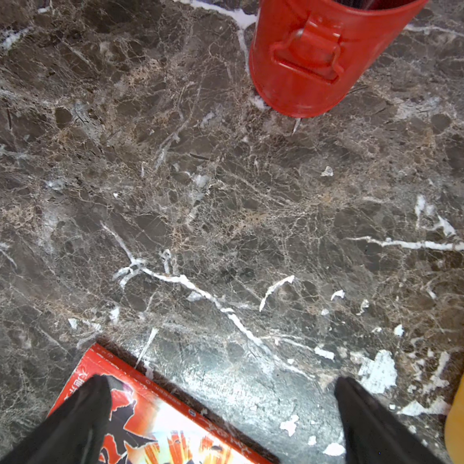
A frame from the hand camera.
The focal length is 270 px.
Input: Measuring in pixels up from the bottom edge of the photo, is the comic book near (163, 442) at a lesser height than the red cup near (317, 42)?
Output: yes
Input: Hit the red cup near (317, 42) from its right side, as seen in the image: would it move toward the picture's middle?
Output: yes
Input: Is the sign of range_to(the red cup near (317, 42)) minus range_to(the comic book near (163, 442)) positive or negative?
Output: negative
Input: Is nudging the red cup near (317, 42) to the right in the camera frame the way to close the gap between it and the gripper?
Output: no
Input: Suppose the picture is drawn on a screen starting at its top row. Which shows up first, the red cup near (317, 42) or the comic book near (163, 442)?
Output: the red cup
